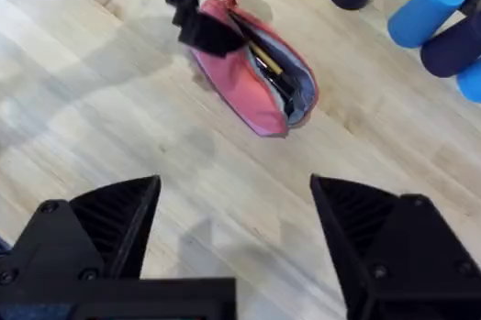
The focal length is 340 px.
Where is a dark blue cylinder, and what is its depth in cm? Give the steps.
Pixel: (450, 52)
Edges: (454, 26), (474, 59)
Span in the image = √((474 - 454)² + (59 - 26)²) = 39 px
Real span ≈ 6.1 cm
Depth = focal length · real span / span in the image = 340 · 6.1 / 39 = 53.2 cm
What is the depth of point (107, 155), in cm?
50.7
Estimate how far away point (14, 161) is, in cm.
49.5
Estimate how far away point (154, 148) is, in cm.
51.4
